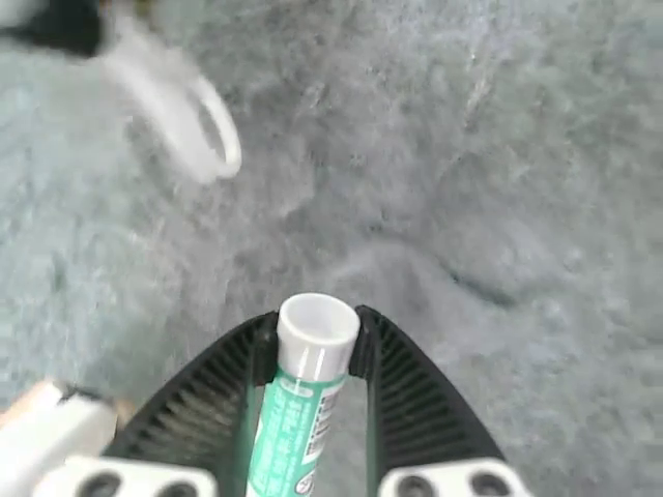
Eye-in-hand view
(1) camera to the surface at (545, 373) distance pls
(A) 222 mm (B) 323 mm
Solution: (A)
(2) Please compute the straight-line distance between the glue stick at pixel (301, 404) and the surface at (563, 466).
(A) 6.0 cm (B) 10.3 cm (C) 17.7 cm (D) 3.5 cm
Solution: (C)
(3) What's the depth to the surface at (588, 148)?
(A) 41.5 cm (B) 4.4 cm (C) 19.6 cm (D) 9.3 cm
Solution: (C)
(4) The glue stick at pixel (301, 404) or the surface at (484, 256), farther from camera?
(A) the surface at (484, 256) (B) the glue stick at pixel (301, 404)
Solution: (A)
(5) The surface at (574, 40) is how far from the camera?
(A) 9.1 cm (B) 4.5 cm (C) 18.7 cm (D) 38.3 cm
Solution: (C)
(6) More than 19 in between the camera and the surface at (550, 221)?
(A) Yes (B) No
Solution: (B)
